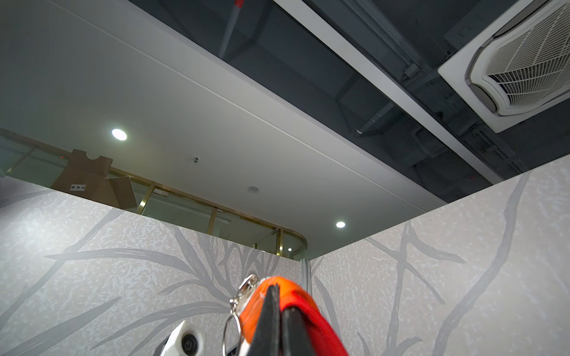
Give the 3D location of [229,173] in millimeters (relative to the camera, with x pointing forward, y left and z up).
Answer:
(2184, 520, 59)

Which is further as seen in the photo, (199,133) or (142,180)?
(142,180)

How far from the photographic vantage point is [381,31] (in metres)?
1.53

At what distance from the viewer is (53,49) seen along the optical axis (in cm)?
138.0

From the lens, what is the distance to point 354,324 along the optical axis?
637mm

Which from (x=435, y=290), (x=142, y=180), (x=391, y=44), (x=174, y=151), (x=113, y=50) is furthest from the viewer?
(x=142, y=180)

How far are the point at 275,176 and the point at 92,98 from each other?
1.67m

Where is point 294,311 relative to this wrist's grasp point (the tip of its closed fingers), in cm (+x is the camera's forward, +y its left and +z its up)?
(-2.0, -0.7, 0.5)

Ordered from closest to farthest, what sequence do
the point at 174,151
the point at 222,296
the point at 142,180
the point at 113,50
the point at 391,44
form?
the point at 222,296
the point at 113,50
the point at 391,44
the point at 174,151
the point at 142,180

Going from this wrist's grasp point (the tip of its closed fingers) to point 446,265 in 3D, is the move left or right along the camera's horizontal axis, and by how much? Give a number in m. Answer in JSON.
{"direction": "right", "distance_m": 0.414}

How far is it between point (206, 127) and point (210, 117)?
0.356ft

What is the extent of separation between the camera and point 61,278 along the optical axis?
1.682 feet

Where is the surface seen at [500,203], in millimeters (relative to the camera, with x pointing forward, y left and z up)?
(447, -495, -50)

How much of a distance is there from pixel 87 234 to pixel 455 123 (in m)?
2.81

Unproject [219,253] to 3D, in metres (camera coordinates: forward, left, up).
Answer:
(0.745, 0.214, -0.257)

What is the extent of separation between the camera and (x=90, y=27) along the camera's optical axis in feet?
4.18

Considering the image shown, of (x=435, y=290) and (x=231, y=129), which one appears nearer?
(x=435, y=290)

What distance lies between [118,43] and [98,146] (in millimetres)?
1104

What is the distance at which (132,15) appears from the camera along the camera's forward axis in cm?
122.6

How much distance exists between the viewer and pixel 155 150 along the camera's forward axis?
198.2 cm

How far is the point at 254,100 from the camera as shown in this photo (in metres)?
1.56

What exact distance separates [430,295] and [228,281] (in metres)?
0.60

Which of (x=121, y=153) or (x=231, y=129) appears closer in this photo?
(x=231, y=129)

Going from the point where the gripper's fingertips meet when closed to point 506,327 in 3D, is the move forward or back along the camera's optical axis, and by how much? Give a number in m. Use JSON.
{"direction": "forward", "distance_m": 0.291}

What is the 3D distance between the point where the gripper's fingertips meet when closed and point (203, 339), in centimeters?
17.6

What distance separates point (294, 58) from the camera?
2.15 m

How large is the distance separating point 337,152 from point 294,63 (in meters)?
1.05
